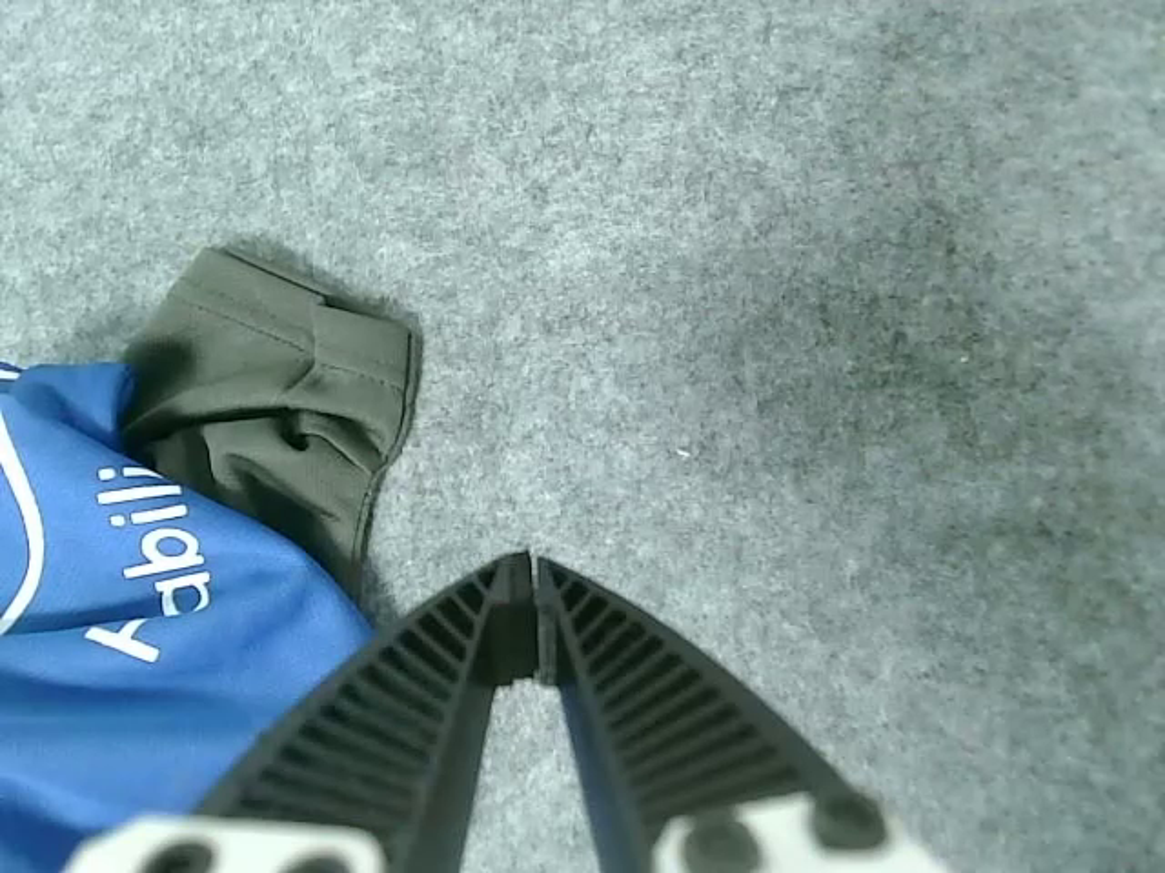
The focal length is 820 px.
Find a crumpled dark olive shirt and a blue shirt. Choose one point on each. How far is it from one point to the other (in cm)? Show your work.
Crumpled dark olive shirt: at (275, 390), depth ≈ 22.5 cm
Blue shirt: at (148, 692), depth ≈ 20.2 cm
Difference in the image plane ≈ 7.9 cm
Depth difference = 22.5 − 20.2 = 2.3 cm
Total distance = √(difference in the image plane² + depth difference²) = √(7.9² + 2.3²) = 8.2 cm
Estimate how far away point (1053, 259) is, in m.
0.21
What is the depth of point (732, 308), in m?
0.22
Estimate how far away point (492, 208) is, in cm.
23.4
